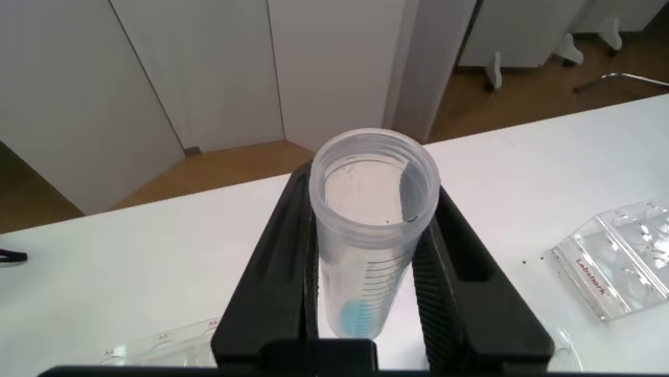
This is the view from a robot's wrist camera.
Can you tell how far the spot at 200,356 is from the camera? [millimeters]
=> about 238 millimeters
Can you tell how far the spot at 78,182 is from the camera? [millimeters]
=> about 1040 millimeters
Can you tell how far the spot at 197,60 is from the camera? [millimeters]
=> about 1011 millimeters
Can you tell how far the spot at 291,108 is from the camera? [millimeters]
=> about 1207 millimeters
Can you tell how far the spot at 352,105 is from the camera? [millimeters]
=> about 1046 millimeters
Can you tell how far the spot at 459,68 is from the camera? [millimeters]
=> about 1611 millimeters
